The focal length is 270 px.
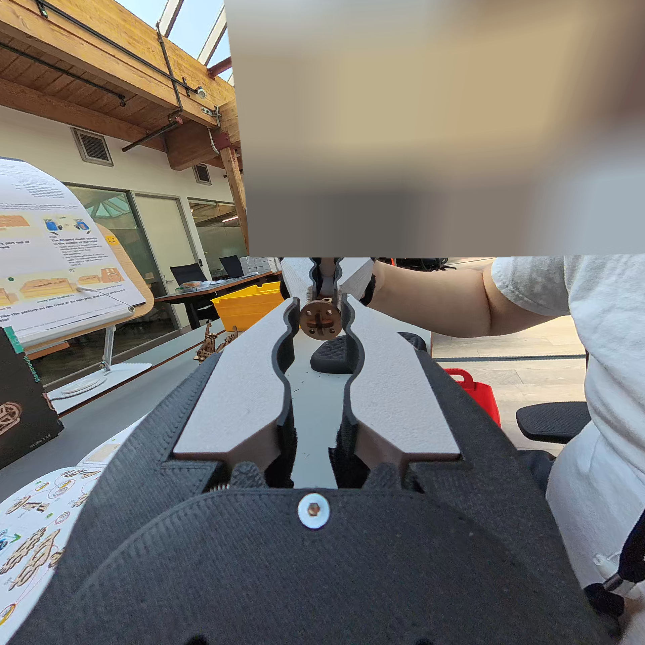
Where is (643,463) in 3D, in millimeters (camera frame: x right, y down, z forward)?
(219, 96, 184)

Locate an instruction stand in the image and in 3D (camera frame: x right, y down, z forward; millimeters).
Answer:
(62, 251), at (-505, -138, 527)

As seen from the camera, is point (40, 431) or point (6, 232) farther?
point (6, 232)

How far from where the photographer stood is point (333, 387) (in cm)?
38.0

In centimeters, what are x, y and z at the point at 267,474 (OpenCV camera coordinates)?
(-4.8, 13.4, 24.0)

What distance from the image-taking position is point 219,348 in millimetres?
507

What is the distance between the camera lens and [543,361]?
5.542 feet

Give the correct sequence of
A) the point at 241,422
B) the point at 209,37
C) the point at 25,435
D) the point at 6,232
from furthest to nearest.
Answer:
1. the point at 209,37
2. the point at 6,232
3. the point at 25,435
4. the point at 241,422

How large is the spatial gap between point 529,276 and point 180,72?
5521 mm

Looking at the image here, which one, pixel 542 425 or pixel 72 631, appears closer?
pixel 72 631

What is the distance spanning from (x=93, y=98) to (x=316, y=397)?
5.533 m

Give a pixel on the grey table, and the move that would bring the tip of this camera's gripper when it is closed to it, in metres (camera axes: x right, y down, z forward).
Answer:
(314, 401), offset (-0.010, 0.118, 0.203)

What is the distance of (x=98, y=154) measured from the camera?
3984 millimetres

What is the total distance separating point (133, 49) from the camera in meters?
3.238

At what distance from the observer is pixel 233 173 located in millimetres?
4784

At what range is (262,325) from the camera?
0.109 m

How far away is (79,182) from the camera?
3.740 metres

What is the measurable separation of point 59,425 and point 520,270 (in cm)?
65.7

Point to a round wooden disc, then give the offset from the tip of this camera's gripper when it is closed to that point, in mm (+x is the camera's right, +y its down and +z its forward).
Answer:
(320, 319), offset (-1, 13, -5)

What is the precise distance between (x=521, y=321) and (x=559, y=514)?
0.218 m
